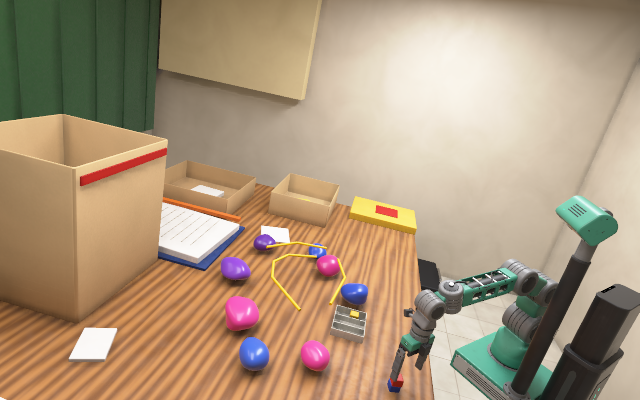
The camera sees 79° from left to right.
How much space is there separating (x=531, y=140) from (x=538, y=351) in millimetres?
2433

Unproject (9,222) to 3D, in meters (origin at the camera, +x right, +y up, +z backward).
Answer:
(-0.969, -0.070, -1.218)

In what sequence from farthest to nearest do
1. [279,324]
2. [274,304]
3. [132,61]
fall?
[132,61]
[274,304]
[279,324]

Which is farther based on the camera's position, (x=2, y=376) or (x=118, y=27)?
(x=118, y=27)

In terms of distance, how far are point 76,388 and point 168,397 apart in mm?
251

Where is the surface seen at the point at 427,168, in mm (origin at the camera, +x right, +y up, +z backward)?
(953, 279, -3461)

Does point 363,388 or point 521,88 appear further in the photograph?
point 521,88

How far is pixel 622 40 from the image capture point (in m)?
2.910

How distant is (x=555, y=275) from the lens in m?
3.335

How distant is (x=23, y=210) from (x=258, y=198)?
157.3 centimetres

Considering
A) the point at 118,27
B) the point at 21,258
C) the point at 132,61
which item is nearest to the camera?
the point at 21,258

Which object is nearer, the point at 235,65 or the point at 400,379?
the point at 400,379

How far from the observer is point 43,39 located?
229.0cm

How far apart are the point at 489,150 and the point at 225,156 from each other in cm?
239.8

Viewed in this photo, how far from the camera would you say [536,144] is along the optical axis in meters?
3.239

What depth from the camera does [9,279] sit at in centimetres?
129.9

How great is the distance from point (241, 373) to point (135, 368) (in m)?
0.321

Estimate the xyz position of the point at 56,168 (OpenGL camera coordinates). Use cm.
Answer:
(-75.6, 9.0, -111.9)

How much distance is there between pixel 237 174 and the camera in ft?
8.887

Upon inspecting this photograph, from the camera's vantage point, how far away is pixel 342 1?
3.166 m

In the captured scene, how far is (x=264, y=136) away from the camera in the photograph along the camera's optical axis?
3.638 meters

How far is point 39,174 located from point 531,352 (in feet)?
5.344

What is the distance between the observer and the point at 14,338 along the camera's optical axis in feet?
3.970
